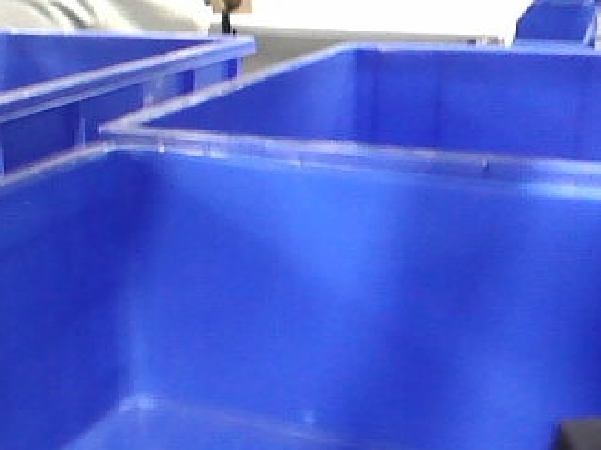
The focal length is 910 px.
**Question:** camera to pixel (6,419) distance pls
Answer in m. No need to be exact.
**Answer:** Around 0.43 m.

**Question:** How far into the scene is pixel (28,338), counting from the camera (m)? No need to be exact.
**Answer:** Around 0.44 m.

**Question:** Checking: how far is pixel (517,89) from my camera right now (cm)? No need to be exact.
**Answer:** Around 85 cm.

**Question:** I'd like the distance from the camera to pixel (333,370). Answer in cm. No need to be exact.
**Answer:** Around 49 cm.

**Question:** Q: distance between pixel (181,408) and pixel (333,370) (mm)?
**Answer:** Around 100 mm.

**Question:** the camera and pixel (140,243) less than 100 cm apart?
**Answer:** Yes.

